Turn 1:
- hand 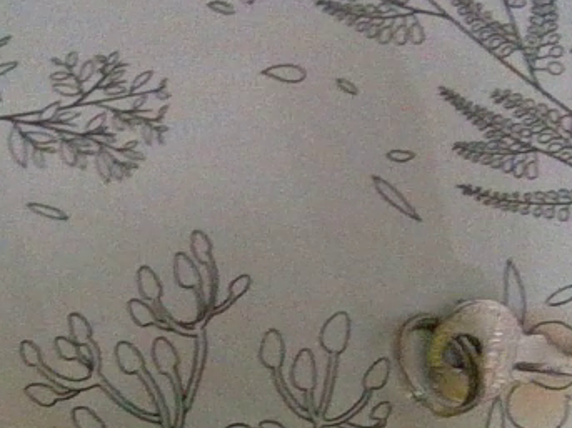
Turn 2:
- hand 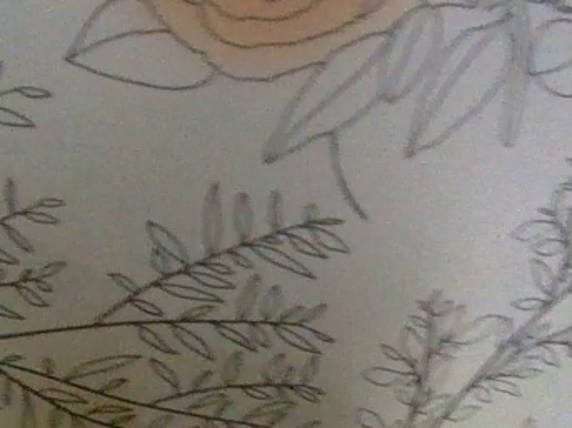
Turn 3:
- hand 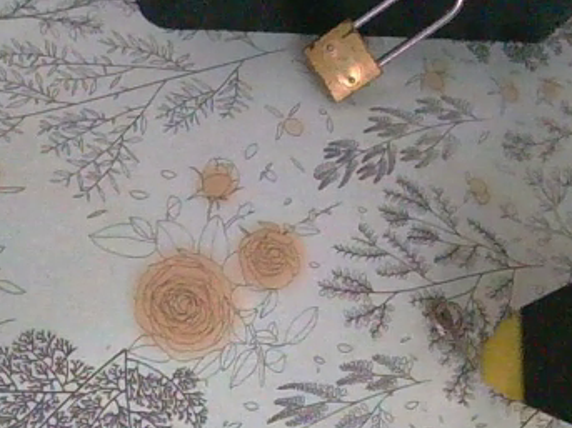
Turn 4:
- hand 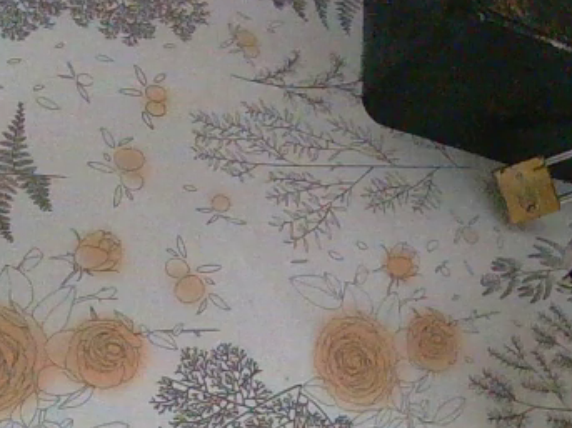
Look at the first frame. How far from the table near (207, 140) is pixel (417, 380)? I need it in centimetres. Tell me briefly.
4.6 cm or so.
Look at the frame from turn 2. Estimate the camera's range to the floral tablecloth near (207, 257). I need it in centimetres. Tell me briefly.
8.1 cm, roughly.
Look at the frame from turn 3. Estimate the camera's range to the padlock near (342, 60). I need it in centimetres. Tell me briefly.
I'd say 29.8 cm.
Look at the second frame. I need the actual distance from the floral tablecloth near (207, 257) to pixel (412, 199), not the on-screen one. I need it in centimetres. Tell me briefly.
That's roughly 2.7 cm.
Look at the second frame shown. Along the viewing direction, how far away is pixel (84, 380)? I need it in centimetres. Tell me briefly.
The depth is 8.3 cm.
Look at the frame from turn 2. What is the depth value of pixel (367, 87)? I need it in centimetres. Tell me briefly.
I'd estimate 7.7 cm.
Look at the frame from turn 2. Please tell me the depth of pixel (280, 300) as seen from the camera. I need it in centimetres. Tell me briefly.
Close to 8.4 cm.
